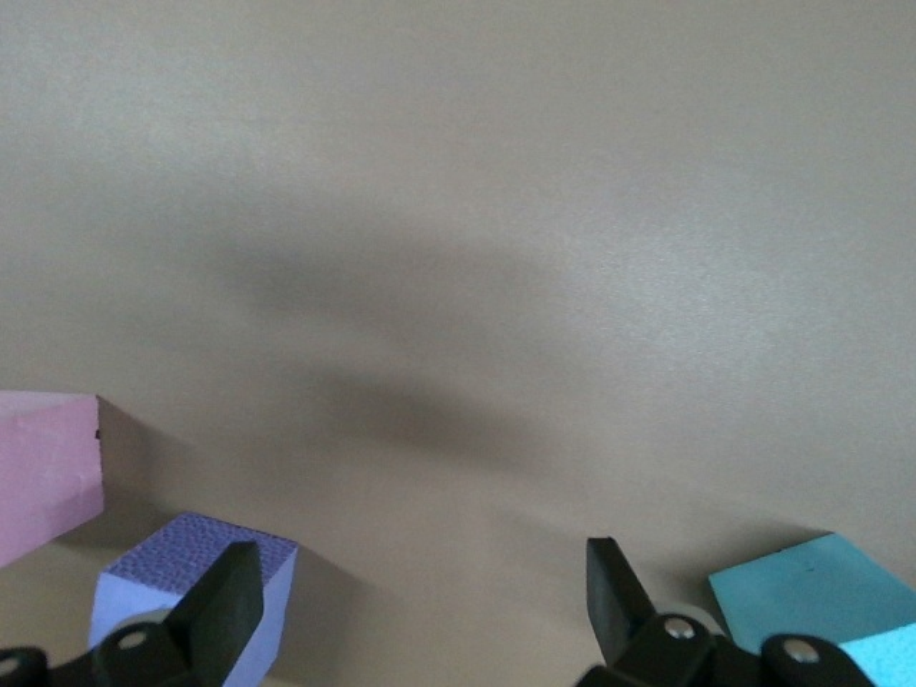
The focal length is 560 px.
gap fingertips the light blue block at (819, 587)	164 millimetres
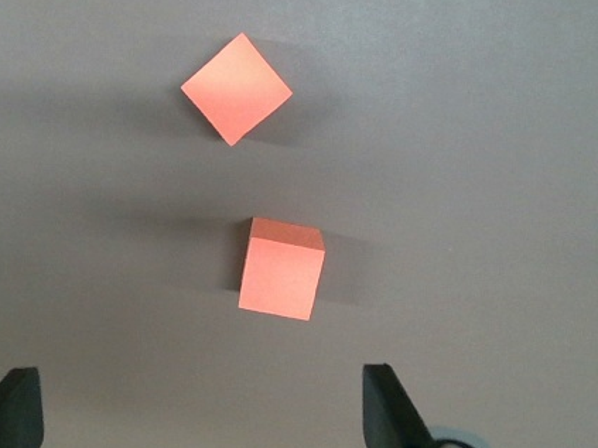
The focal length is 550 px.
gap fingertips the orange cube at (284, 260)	273 millimetres
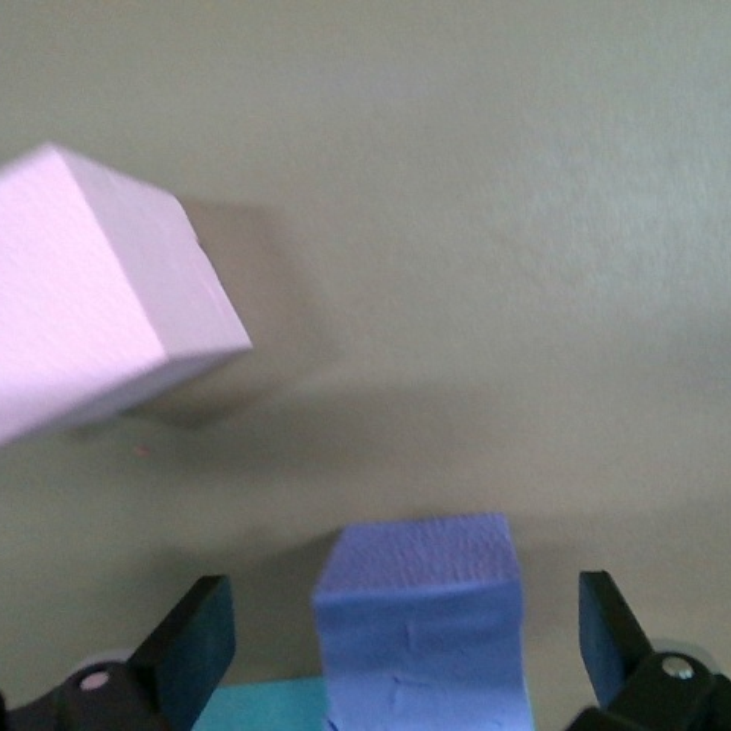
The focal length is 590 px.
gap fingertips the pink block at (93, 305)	111 millimetres
